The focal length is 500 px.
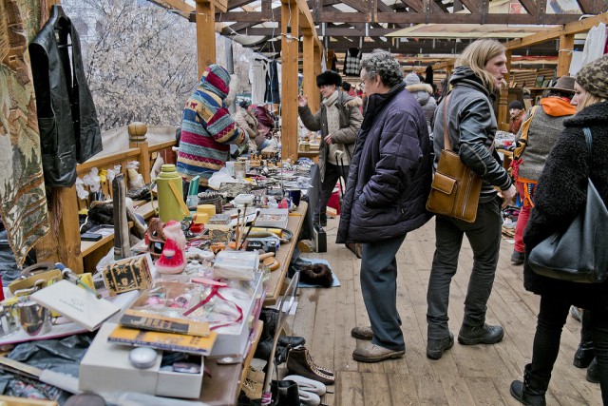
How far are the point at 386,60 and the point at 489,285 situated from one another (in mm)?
1535

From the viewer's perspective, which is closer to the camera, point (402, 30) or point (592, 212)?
point (592, 212)

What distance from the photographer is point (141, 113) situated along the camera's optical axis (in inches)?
214

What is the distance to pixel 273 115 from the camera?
10.1m

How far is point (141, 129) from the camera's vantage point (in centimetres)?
426

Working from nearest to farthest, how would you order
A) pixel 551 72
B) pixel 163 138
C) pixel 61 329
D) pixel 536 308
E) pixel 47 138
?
pixel 61 329 → pixel 47 138 → pixel 536 308 → pixel 163 138 → pixel 551 72

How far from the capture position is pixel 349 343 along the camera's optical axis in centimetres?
328

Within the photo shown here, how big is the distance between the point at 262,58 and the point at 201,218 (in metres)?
9.90

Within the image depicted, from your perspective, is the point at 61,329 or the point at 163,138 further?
the point at 163,138

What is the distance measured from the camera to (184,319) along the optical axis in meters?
1.39

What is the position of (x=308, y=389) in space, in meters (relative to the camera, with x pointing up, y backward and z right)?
(-0.96, -2.58, 0.02)

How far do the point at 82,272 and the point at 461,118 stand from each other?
2.03 meters

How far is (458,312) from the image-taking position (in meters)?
3.77

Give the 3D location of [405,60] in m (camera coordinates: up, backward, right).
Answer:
(5.25, -18.44, 3.72)

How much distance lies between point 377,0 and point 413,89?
11.8 ft

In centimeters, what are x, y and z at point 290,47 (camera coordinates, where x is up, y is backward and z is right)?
(193, -621, -17)

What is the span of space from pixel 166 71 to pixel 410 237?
3.38m

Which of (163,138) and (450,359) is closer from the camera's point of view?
(450,359)

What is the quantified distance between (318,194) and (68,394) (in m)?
4.62

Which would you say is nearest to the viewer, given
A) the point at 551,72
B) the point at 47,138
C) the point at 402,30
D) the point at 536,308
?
the point at 47,138

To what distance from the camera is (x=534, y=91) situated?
1443cm

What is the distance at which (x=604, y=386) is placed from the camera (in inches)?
85.8

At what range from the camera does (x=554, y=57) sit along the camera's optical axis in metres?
13.8
